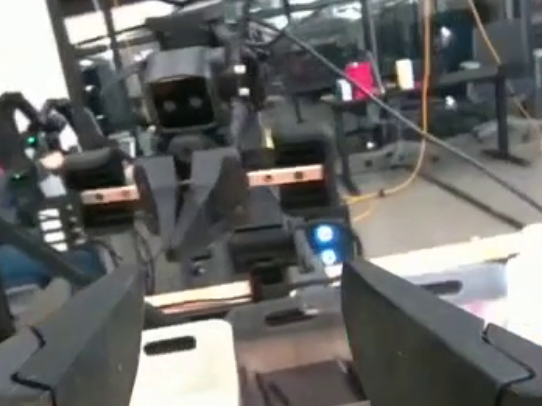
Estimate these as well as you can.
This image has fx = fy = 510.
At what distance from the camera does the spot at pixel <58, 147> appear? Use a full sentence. Measured from the camera, the spot at pixel <58, 147> is 6.1 ft away.
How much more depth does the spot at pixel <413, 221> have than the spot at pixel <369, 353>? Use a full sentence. Along the depth axis, the spot at pixel <413, 221> lies beyond the spot at pixel <369, 353> by 11.0 ft.
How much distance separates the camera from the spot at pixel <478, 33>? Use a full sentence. The estimated depth of the spot at pixel <478, 33> from the camera is 14.2 ft.
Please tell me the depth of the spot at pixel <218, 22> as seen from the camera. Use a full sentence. Measured from the camera, the spot at pixel <218, 22> is 1.2 ft away.
